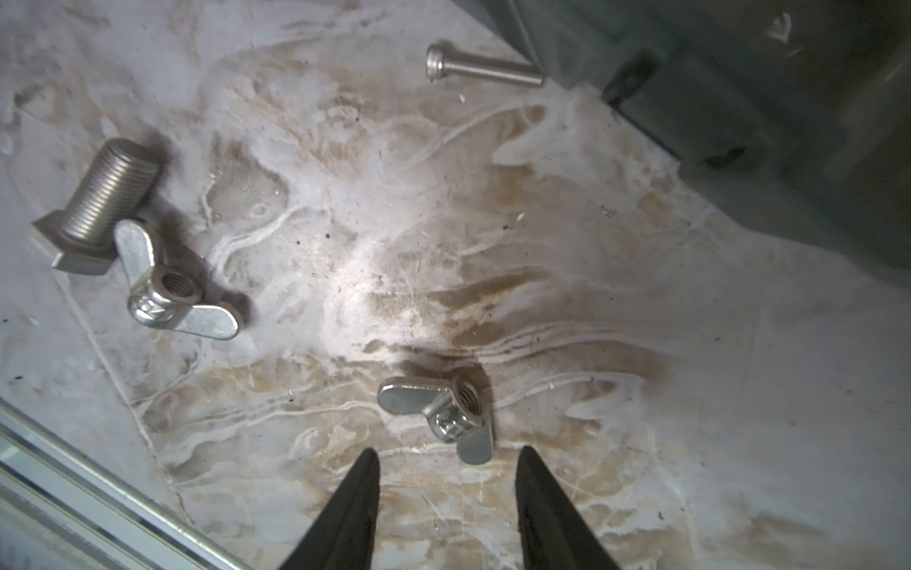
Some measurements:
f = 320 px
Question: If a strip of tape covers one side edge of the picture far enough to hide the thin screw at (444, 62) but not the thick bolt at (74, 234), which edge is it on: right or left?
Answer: right

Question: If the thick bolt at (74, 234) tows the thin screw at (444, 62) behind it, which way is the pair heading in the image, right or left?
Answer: left

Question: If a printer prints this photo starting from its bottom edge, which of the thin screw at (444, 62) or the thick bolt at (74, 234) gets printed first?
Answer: the thick bolt

